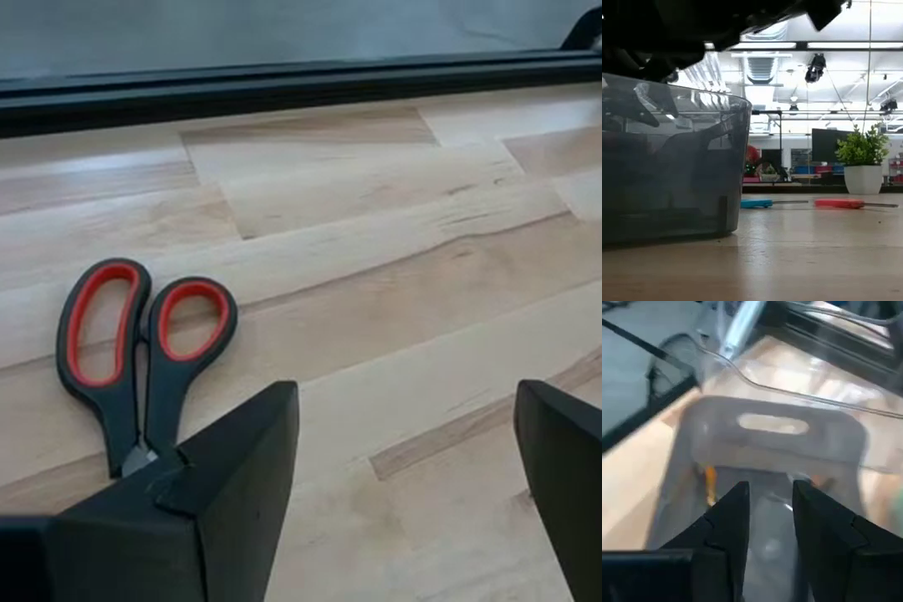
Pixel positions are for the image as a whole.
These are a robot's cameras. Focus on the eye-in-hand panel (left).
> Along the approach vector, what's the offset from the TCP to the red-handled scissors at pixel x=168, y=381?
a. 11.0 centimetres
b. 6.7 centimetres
a.
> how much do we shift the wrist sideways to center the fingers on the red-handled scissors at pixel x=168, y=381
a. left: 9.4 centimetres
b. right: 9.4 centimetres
a.
